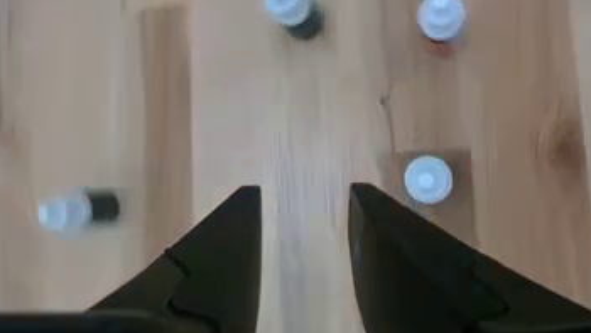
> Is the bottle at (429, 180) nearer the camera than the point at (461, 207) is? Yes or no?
yes
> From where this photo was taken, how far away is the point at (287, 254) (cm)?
25.6
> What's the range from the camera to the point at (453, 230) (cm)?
23.9
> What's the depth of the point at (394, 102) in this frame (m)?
0.247
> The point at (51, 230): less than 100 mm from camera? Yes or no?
no
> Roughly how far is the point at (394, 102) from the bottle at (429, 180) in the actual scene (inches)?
2.1
